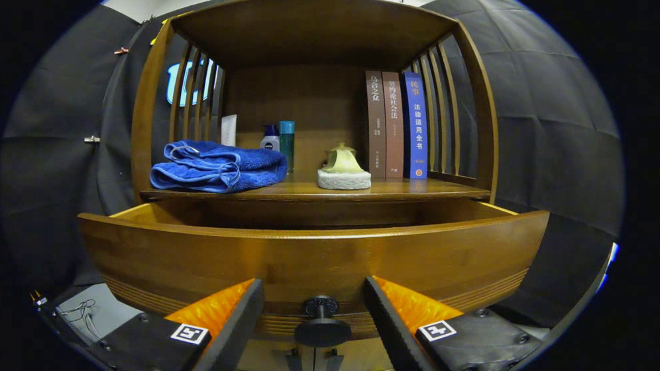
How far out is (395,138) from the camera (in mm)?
424

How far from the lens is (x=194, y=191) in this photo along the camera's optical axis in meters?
0.24

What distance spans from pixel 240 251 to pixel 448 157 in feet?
1.43

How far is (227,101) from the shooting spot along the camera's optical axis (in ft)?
1.77

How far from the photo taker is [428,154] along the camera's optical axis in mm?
443

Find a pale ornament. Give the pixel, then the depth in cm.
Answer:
(343, 169), 28.4 cm

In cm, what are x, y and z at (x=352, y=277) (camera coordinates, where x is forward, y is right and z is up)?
(14.3, 1.8, -7.5)

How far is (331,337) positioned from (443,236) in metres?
0.12

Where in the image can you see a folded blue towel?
[218, 167]

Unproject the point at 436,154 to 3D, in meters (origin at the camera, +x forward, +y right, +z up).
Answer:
(0.445, 0.241, 0.081)

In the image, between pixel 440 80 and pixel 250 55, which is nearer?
pixel 440 80

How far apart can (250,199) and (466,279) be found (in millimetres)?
254

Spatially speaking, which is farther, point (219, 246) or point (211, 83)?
point (211, 83)

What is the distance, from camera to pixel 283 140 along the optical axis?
19.64 inches

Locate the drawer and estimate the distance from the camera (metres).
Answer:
[309, 261], 0.139 metres

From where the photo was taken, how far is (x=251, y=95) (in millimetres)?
545

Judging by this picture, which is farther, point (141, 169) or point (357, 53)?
point (357, 53)

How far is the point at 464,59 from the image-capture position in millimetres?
264

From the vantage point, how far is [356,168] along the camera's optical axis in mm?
290

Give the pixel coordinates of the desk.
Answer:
(309,190)

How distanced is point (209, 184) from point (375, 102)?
35.6 cm
